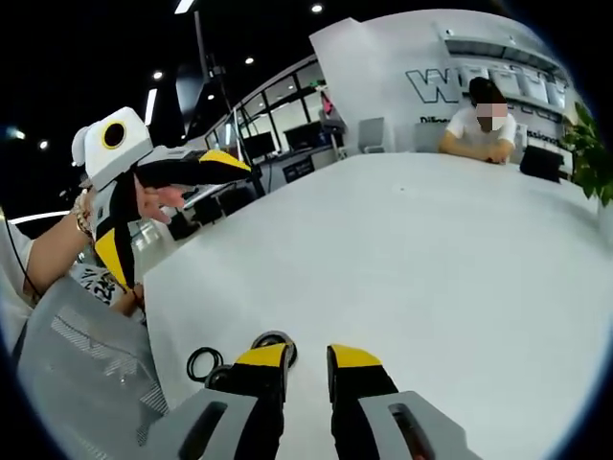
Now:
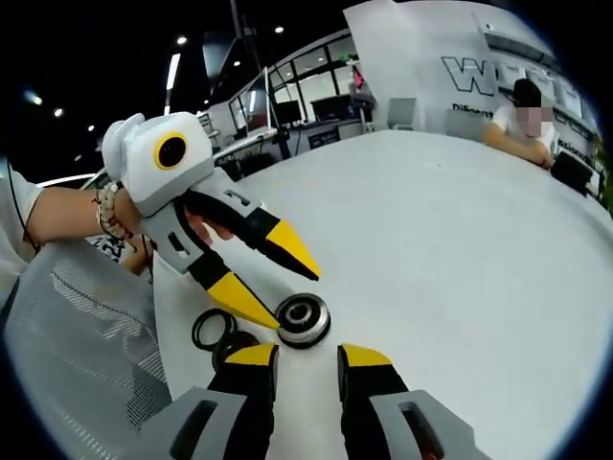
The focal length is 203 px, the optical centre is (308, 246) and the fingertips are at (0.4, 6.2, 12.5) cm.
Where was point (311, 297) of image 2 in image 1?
[280, 334]
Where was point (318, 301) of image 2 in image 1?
[285, 338]
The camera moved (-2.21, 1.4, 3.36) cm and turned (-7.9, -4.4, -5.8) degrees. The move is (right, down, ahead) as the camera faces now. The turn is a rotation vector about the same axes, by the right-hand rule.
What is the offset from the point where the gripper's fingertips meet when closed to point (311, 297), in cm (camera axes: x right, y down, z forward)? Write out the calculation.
In image 1: (280, 334)
Lens distortion: too large to triangulate
Depth ≈ 15.2 cm
Right of the camera = (x - centre x) * depth / focal length = (311 - 308) * 15.2 / 203 = 0.2 cm
Down from the camera = (y - centre y) * depth / focal length = (297 - 246) * 15.2 / 203 = 3.8 cm
From the fingertips = (right, down, depth) - fingertips = (0.2, 3.8, 15.2) - (0.4, 6.2, 12.5) = (-0.2, -2.4, 2.7) cm
Between the fingers? no
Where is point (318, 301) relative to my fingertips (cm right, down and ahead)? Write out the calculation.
In image 1: (285, 338)
Lens distortion: too large to triangulate
Depth ≈ 14.8 cm
Right of the camera = (x - centre x) * depth / focal length = (318 - 308) * 14.8 / 203 = 0.7 cm
Down from the camera = (y - centre y) * depth / focal length = (301 - 246) * 14.8 / 203 = 4.0 cm
From the fingertips = (right, down, depth) - fingertips = (0.7, 4.0, 14.8) - (0.4, 6.2, 12.5) = (0.3, -2.2, 2.3) cm
Between the fingers? no
